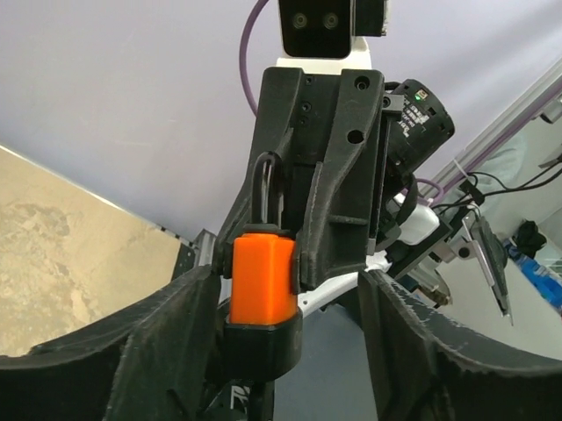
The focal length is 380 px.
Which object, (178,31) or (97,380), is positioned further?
(178,31)

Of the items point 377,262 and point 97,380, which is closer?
point 97,380

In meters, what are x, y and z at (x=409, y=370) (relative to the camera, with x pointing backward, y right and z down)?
(-0.076, 0.027, 0.033)

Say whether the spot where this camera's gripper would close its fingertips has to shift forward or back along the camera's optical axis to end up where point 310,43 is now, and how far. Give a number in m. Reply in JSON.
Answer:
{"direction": "forward", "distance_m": 0.069}

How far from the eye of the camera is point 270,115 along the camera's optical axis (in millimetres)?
184

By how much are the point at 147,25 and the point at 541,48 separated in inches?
24.65

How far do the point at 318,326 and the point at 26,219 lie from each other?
54.4cm

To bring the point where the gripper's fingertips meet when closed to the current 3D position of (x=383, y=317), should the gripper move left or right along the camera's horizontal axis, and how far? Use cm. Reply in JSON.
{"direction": "right", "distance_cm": 2.5}

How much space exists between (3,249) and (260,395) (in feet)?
1.64

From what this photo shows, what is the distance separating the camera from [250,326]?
0.11m

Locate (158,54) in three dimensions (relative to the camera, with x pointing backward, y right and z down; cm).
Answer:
(-58.6, -18.4, -23.6)

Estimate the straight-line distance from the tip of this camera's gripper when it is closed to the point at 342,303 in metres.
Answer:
0.79

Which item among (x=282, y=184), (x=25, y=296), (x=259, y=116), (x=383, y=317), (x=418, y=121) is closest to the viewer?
(x=383, y=317)

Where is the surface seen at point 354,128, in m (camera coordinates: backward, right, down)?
(-0.172, 0.034, -0.038)

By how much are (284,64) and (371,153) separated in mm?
79

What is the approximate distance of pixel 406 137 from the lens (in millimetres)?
263

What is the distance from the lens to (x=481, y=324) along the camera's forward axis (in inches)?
83.81

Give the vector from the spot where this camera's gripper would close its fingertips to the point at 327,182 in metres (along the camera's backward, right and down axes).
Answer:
(-0.001, 0.015, -0.036)

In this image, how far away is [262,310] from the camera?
0.365ft

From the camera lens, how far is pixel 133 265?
0.60 m

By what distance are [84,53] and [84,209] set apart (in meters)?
0.24

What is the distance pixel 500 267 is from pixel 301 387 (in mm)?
398

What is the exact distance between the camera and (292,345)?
0.12 meters

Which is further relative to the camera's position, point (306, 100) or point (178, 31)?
point (178, 31)

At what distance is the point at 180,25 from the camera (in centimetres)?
56.5

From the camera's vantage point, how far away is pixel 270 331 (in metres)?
0.11

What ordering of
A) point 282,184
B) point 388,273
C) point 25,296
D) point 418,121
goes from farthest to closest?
point 388,273, point 25,296, point 418,121, point 282,184
